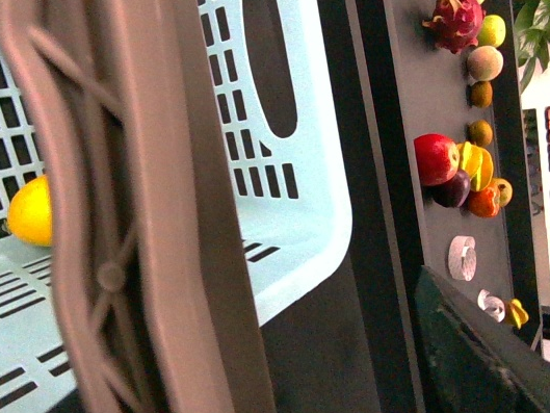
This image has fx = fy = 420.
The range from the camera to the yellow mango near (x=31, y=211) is 28 cm.
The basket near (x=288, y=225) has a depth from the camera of 30 cm.
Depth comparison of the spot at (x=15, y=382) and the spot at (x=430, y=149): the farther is the spot at (x=430, y=149).
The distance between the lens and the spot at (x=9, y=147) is 30 cm.
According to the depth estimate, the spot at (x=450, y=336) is 8 cm from the camera.
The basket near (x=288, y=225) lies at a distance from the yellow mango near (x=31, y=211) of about 17 cm.
